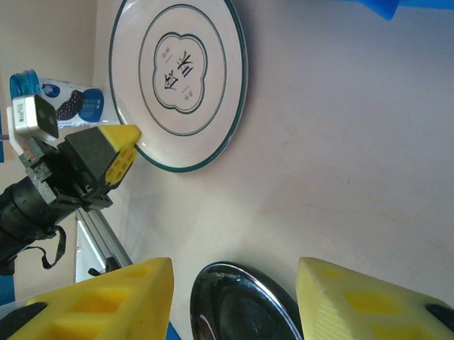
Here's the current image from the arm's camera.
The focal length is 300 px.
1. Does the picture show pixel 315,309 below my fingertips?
yes
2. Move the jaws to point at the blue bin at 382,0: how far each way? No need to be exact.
6 centimeters right, 8 centimeters up
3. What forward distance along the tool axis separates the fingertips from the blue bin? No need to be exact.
7 centimeters
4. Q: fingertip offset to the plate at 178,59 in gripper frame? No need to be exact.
6 centimeters left, 4 centimeters up, 24 centimeters forward
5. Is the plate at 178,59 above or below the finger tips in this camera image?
above
